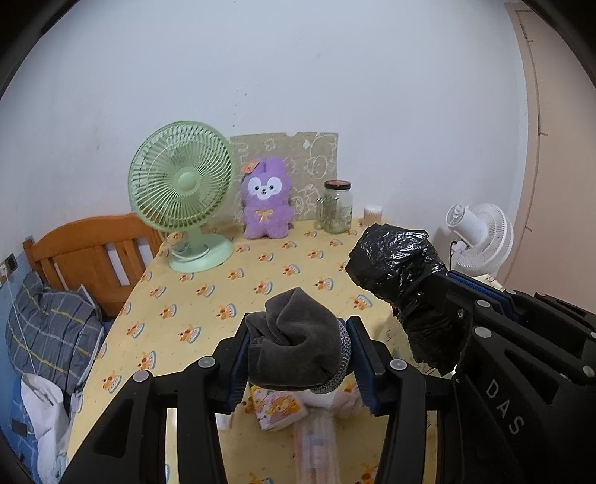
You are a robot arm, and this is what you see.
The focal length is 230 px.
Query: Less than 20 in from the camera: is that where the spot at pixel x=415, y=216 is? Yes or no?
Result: No
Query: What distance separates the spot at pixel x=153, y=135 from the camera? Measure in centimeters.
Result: The spot at pixel x=153, y=135 sits about 28.6 cm away.
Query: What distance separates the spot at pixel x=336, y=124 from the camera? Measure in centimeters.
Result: I'd say 58.6 cm.
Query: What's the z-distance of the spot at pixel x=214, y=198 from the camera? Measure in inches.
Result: Around 16.9 in.
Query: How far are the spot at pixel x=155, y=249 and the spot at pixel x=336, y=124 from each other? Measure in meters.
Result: Around 0.696 m, point to point.
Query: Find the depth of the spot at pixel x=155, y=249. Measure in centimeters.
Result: Around 65.3 cm.
